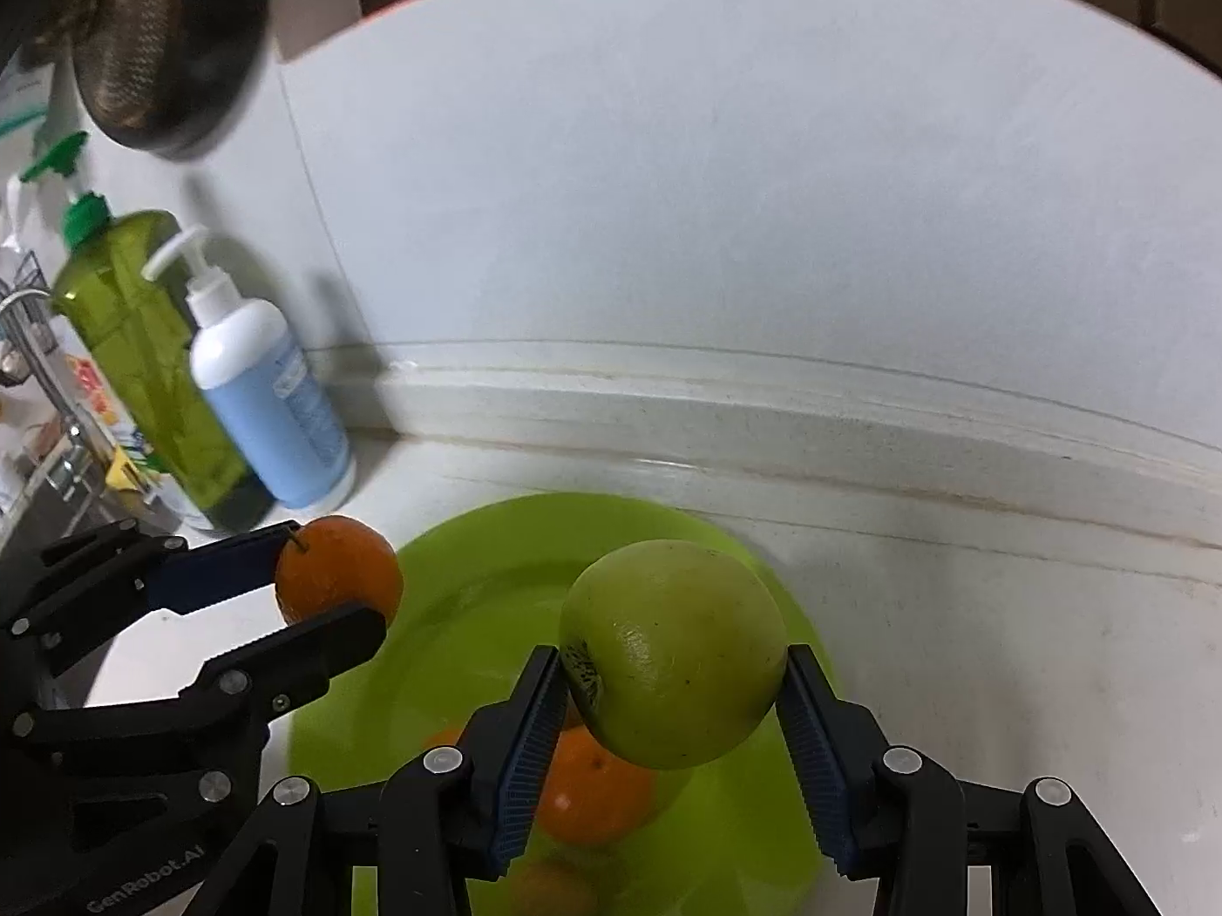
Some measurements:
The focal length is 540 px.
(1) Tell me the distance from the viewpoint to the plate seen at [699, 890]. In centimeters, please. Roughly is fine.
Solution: The plate seen at [699, 890] sits about 14 cm away.
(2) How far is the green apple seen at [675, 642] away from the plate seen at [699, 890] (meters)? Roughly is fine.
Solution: It's about 0.11 m.
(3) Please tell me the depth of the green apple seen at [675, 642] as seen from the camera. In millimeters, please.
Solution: Somewhere near 92 mm.
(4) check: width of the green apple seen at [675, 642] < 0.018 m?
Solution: Nope
